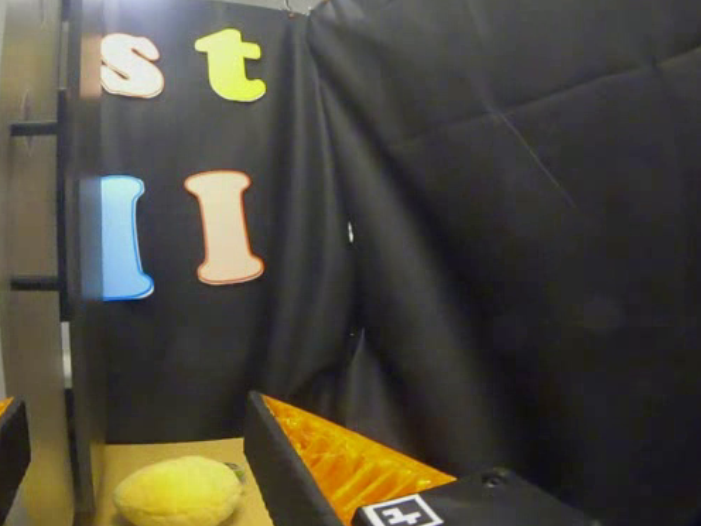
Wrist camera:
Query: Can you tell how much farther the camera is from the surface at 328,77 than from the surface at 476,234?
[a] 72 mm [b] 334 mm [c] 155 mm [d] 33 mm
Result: [b] 334 mm
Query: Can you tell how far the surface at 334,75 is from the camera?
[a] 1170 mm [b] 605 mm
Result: [a] 1170 mm
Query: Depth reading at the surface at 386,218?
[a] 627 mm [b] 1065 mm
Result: [b] 1065 mm
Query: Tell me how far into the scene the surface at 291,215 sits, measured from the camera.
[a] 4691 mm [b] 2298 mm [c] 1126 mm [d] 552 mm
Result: [c] 1126 mm
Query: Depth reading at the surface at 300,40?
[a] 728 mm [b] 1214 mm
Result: [b] 1214 mm
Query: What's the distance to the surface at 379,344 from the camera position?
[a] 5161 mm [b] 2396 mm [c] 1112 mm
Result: [c] 1112 mm
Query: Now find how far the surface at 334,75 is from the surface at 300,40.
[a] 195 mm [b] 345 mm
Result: [a] 195 mm
